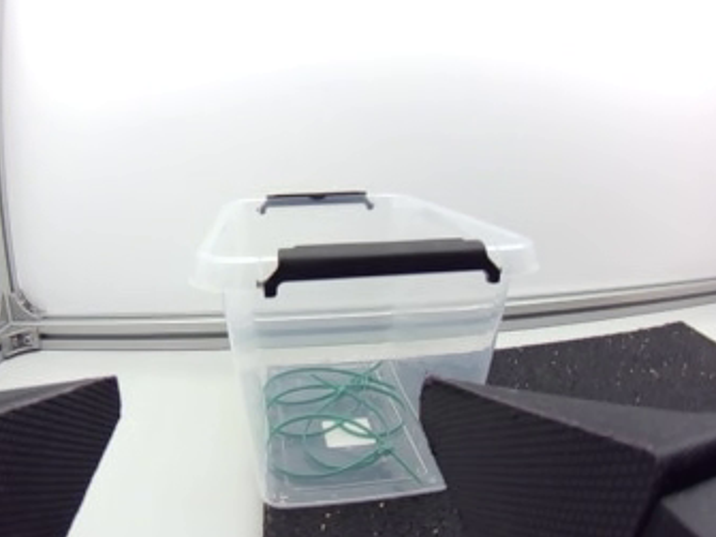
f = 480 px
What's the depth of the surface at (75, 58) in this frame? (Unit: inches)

20.0

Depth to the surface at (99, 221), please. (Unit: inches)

22.3

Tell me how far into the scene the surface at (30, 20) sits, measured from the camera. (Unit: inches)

18.9

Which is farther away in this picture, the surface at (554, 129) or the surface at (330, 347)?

surface at (554, 129)

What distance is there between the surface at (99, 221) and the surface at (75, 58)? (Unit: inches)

8.8

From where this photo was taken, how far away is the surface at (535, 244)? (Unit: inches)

26.8

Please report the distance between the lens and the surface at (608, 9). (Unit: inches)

24.3

